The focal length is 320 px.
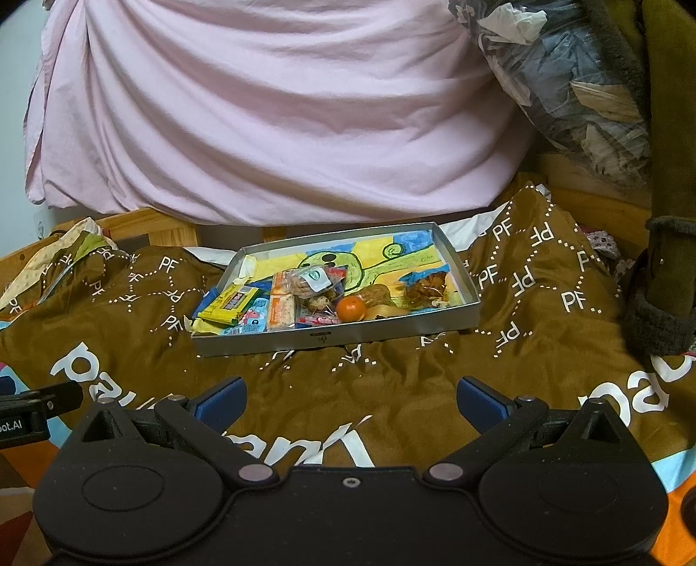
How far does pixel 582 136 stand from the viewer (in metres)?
0.33

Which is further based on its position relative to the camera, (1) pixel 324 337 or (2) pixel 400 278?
(2) pixel 400 278

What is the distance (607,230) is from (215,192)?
67.6 cm

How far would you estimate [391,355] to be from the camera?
13.50 inches

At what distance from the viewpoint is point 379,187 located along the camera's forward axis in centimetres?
56.0

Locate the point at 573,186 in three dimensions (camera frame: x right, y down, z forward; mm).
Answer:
(412, -212, 476)

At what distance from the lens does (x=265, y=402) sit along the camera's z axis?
308 millimetres

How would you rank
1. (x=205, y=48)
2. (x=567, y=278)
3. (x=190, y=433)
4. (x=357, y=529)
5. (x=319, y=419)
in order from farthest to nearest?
(x=205, y=48) > (x=567, y=278) > (x=319, y=419) > (x=190, y=433) > (x=357, y=529)

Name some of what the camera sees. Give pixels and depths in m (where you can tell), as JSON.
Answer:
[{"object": "shallow grey box lid", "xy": [330, 338], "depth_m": 0.365}, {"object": "small orange fruit", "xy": [351, 309], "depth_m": 0.364}, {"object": "yellow packet", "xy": [225, 305], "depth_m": 0.421}, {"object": "dark dried-snack bag", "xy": [426, 284], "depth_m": 0.397}, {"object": "dark green garment", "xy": [670, 261]}, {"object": "orange wafer pack", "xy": [282, 311], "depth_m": 0.396}]

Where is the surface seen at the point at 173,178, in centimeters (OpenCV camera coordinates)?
(-34.5, -23.5, 52.8)

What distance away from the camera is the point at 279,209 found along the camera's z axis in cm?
56.5

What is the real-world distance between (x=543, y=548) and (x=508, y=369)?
0.30 m

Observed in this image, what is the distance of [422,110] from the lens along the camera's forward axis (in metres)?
0.54

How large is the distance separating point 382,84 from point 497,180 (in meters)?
0.29

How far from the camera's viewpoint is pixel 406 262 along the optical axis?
507 mm

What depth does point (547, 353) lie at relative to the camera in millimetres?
286

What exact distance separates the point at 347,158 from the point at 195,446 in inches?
22.76

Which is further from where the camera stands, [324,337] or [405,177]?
[405,177]
